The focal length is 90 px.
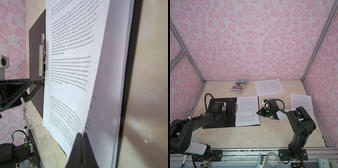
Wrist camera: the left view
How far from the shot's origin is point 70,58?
0.518ft

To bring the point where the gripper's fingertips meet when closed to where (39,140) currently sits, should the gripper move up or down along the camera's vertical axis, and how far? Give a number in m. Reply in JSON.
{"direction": "down", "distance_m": 0.153}

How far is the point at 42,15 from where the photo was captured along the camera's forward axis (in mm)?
273

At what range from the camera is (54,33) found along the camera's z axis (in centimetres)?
20.3

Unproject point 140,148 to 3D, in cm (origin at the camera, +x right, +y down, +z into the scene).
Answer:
(5.0, 5.4, 8.4)

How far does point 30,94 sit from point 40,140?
0.569ft

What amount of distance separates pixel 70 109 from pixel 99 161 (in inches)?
3.20

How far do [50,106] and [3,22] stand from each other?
58.9 centimetres

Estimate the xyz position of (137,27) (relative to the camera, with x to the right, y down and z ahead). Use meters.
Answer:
(0.046, -0.045, 0.082)

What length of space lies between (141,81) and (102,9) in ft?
0.271

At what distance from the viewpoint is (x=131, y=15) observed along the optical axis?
8.4 cm

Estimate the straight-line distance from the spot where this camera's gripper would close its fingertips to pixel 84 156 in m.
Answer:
0.030

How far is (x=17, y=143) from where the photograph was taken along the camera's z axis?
69.5 cm

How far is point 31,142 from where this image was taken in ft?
1.393

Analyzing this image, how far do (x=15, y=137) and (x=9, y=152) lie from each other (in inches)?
15.89

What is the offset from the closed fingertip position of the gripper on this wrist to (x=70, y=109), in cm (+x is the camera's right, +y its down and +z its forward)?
(-1.9, -0.9, 7.0)

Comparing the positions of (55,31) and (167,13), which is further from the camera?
(55,31)

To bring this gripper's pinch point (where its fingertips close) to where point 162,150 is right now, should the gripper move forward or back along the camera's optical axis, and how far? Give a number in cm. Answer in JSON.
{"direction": "back", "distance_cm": 2.2}

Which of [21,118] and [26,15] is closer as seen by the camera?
[26,15]

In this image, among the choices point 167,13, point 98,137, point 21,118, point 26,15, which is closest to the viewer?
point 167,13

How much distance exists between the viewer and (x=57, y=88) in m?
0.200

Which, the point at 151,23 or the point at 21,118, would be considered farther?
the point at 21,118

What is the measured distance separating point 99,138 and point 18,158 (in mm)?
446

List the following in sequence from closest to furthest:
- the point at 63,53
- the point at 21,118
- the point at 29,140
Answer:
1. the point at 63,53
2. the point at 29,140
3. the point at 21,118

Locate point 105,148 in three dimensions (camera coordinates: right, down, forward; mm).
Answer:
(25, 70, 109)

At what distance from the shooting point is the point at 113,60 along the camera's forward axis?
3.81 inches

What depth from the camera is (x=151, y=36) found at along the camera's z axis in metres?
0.075
